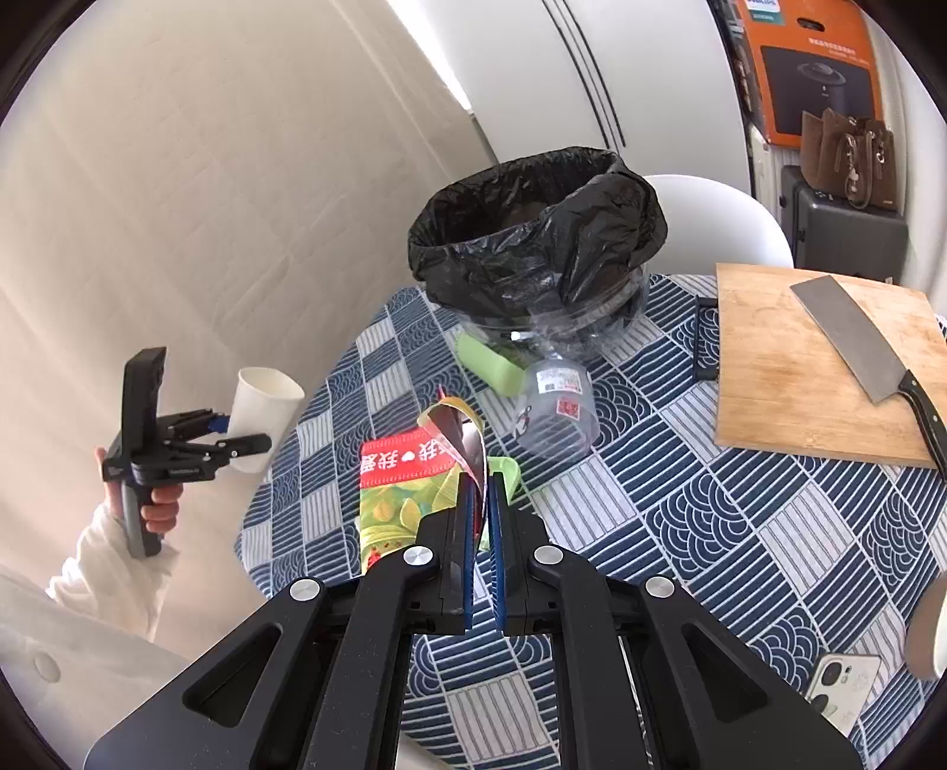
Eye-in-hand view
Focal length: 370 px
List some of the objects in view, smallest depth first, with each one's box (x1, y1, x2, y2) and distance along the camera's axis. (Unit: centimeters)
- red green food package: [360, 428, 459, 572], 16.8 cm
- trash bin with black bag: [408, 147, 667, 366], 26.2 cm
- clear plastic cup: [514, 358, 600, 457], 29.1 cm
- green sponge: [456, 332, 524, 397], 37.2 cm
- white chair: [645, 175, 793, 275], 41.8 cm

